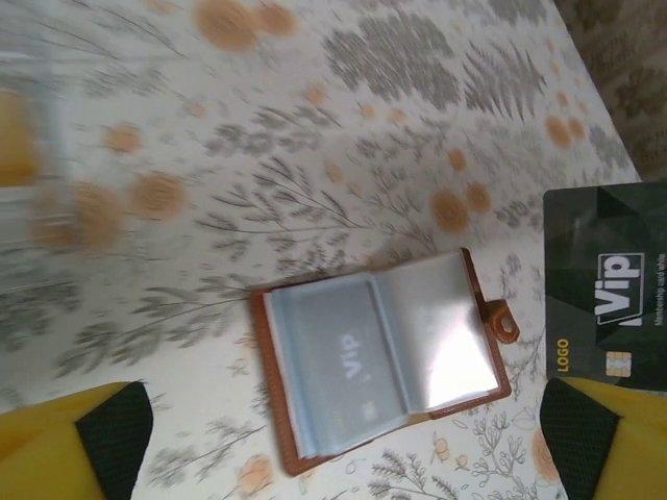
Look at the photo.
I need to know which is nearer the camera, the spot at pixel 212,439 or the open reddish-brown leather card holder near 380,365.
the spot at pixel 212,439
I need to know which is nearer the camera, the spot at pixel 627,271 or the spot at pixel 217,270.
the spot at pixel 627,271
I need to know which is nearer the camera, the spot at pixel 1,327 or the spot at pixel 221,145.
the spot at pixel 1,327
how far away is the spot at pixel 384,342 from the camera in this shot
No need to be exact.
25 cm
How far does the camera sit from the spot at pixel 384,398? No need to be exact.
24 cm
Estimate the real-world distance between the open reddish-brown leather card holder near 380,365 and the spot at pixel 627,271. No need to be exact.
14 cm
